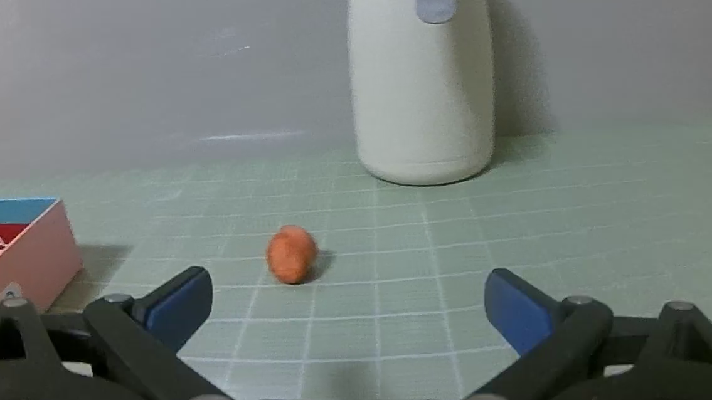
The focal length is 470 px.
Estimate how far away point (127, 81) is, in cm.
51.8
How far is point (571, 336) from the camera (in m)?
0.074
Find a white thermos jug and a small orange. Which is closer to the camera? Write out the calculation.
White thermos jug: pixel (443, 75), depth ≈ 35.7 cm
Small orange: pixel (293, 247), depth ≈ 27.8 cm
Depths: 27.8 < 35.7
Answer: small orange
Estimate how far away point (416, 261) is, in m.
0.294
